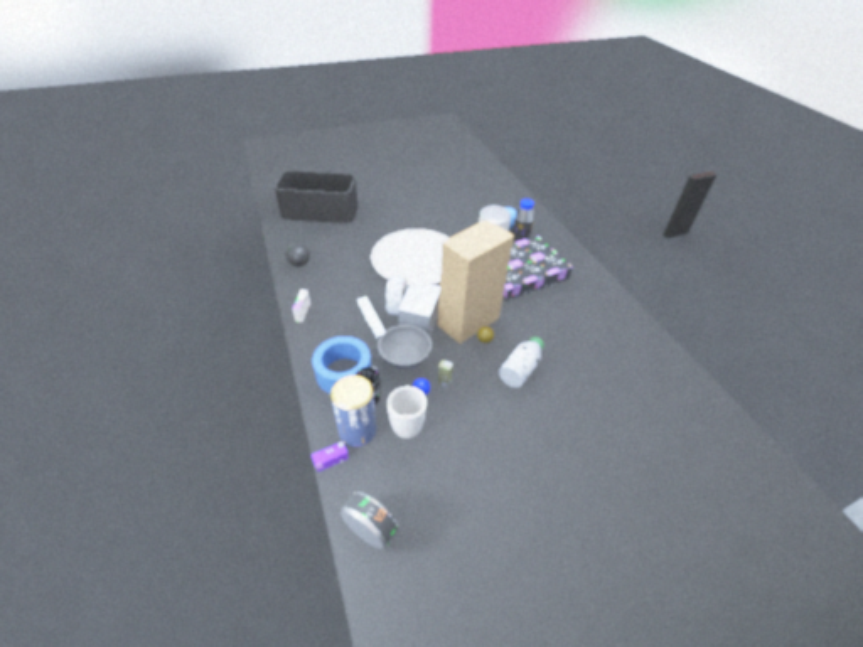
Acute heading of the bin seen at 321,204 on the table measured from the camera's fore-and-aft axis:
88°
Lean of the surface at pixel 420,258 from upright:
90°
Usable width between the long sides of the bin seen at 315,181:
4 inches
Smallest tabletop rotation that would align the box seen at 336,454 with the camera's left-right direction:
27°
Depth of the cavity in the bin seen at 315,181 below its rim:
3 inches
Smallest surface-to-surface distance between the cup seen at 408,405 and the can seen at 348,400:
1 inch
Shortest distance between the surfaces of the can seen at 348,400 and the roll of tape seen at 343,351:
2 inches
